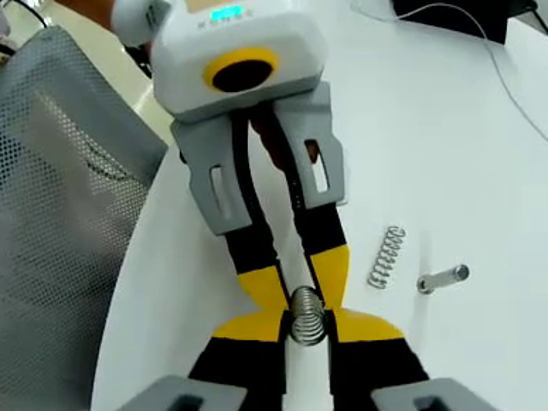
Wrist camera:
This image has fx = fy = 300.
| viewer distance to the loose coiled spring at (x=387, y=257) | 9.0 in. |
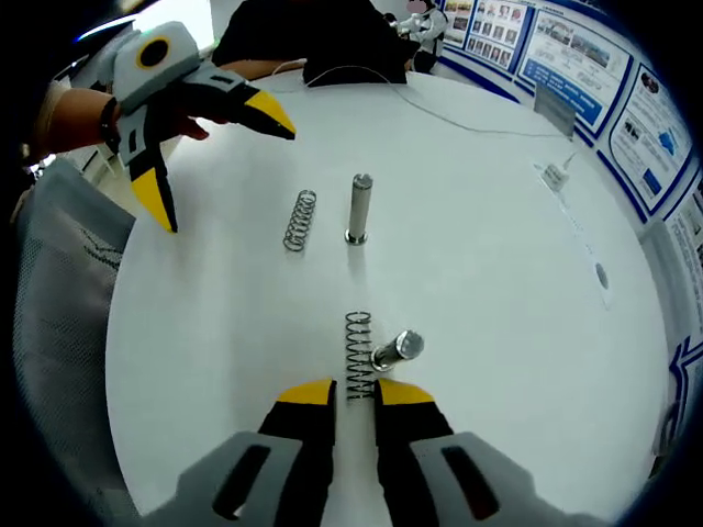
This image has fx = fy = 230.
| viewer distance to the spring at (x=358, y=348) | 5.4 in. |
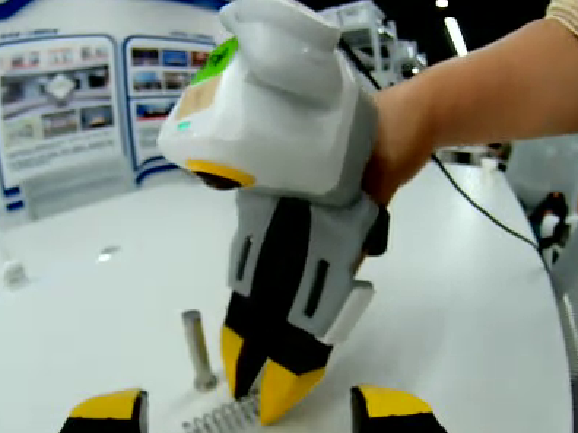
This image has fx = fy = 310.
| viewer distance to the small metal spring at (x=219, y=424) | 5.8 in. |
